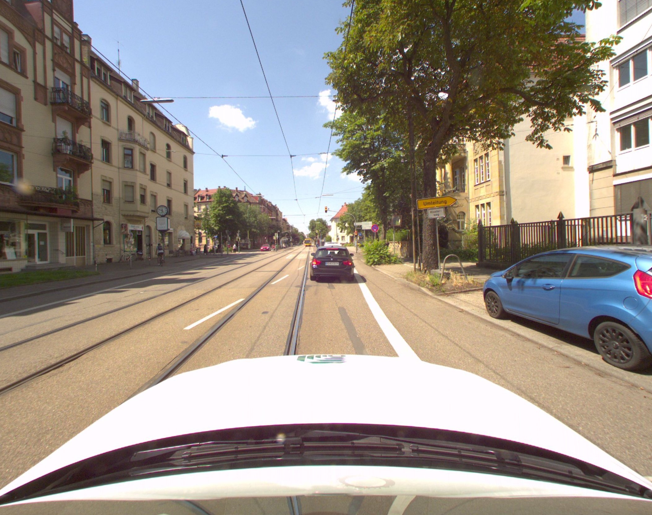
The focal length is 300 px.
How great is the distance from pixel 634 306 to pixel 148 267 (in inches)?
1009

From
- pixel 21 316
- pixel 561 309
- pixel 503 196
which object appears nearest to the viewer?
pixel 561 309

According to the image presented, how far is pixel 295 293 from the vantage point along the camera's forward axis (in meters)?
9.25

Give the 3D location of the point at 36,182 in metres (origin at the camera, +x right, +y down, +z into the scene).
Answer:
(-18.46, -4.68, 18.28)

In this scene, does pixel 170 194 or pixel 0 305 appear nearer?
pixel 0 305

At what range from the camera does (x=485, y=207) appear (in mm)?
25632

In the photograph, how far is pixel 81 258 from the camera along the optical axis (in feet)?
73.8

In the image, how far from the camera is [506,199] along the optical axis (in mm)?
23024

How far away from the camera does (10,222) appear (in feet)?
57.1

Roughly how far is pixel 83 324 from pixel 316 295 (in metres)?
5.39

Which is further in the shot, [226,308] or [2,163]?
[2,163]

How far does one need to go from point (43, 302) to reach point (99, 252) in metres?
18.1

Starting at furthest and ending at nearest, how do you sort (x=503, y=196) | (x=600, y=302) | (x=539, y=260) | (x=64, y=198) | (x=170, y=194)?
(x=170, y=194)
(x=503, y=196)
(x=64, y=198)
(x=539, y=260)
(x=600, y=302)

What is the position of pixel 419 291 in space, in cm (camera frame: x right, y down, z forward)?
(309, 110, 1016)

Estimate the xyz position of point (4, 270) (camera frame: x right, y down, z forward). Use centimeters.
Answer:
(-1821, 74, 1648)

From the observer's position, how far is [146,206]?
95.5 feet

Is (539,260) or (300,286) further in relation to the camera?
(300,286)

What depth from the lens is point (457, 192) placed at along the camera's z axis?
27.6m

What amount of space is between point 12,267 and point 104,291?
11.8 m

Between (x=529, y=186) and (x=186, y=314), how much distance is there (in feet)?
84.5

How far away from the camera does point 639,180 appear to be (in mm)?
13520

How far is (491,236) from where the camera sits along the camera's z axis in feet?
48.3

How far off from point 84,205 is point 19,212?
628 cm
